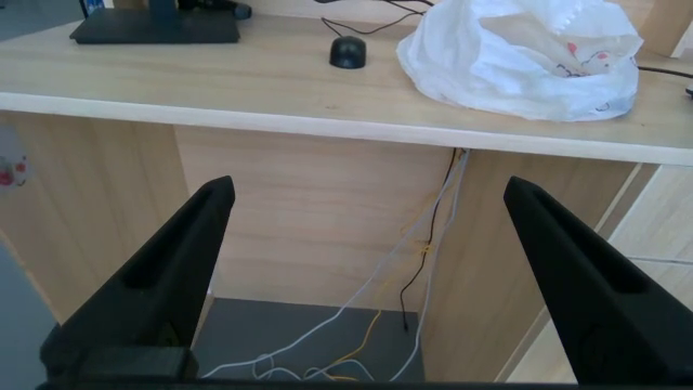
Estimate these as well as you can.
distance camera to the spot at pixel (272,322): 130 cm.
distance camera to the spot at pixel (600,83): 34 cm.
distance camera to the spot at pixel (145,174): 84 cm.
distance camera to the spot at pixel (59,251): 61 cm.
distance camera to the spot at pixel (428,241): 113 cm.
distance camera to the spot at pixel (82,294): 68 cm.
